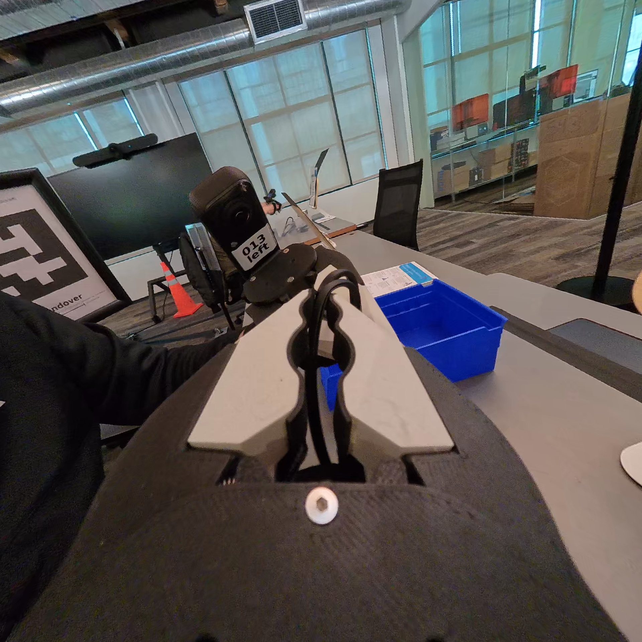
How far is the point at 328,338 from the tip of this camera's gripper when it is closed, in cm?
3.4

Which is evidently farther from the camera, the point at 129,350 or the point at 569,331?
the point at 569,331

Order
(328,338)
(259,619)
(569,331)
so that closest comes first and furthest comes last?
(259,619) < (328,338) < (569,331)

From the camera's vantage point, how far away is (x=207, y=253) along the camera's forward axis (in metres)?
1.755

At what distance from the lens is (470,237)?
3.019m

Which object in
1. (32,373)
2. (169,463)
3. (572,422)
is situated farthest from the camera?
(572,422)

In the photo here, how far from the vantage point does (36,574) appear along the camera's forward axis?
236 millimetres

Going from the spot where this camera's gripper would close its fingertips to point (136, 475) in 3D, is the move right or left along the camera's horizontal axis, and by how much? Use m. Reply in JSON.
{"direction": "left", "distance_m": 0.040}

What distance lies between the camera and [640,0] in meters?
3.379

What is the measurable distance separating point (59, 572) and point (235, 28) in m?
4.902

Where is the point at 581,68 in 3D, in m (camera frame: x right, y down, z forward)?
(3.800, -3.688, 3.927)

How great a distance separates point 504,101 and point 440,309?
5629 mm

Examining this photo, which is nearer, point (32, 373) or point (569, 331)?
point (32, 373)

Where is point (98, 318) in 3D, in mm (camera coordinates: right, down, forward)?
(-514, -5, 622)

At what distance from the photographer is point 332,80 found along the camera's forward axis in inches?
167.83

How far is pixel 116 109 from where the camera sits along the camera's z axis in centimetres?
386.2

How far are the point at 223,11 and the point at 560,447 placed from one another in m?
5.298

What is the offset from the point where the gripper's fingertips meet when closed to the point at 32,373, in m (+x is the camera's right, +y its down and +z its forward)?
(-0.316, 0.073, 0.143)

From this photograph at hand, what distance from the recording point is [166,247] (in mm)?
3433

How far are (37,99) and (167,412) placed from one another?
5.273 metres

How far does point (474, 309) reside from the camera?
18.44 inches

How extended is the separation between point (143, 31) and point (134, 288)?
139.45 inches

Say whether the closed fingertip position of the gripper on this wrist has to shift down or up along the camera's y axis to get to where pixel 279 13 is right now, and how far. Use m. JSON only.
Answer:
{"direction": "up", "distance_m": 3.623}

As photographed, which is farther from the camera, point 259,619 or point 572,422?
point 572,422

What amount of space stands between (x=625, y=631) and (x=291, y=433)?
339 millimetres

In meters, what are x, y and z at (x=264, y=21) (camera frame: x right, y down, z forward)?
(-0.664, -3.551, 3.195)

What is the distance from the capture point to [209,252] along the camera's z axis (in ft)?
5.685
